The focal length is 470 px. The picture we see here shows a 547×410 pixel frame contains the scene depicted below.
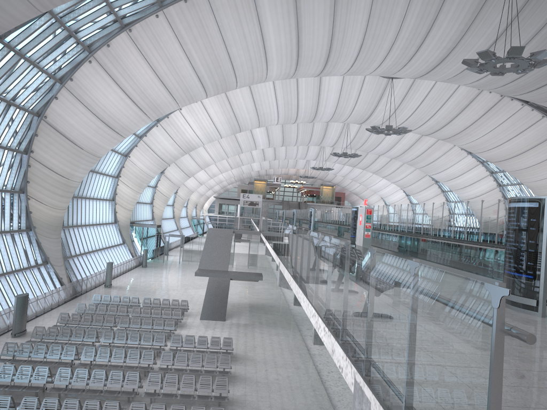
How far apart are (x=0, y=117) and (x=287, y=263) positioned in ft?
60.3

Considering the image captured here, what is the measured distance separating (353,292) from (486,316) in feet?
8.01

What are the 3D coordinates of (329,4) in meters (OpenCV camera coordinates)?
(3.04, -10.81, 25.53)

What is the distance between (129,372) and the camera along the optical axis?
15.2 meters

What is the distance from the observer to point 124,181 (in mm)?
46087

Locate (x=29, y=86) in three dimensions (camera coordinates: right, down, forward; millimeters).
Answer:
(-12064, -5853, 23435)

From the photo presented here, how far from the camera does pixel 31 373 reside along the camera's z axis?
15.2 meters

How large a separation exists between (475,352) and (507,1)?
94.0ft

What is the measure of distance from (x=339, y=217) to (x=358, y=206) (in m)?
17.6

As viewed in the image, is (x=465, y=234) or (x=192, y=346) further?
(x=192, y=346)

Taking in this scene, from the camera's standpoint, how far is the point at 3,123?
2333 centimetres

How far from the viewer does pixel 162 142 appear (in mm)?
45418

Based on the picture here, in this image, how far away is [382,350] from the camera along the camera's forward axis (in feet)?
11.2

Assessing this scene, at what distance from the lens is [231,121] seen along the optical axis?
46.7 metres

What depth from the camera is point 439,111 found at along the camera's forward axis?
46141mm

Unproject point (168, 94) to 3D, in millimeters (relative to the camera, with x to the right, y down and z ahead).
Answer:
(-6497, -6827, 29320)

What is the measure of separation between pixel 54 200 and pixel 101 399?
58.7 feet

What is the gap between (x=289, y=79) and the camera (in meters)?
42.6

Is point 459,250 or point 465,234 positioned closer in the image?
point 459,250

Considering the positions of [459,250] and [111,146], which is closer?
[459,250]

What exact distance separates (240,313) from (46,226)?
1322cm

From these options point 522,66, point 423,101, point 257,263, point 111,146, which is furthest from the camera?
point 257,263

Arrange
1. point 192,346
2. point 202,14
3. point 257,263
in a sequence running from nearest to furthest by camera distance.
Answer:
point 192,346 < point 202,14 < point 257,263
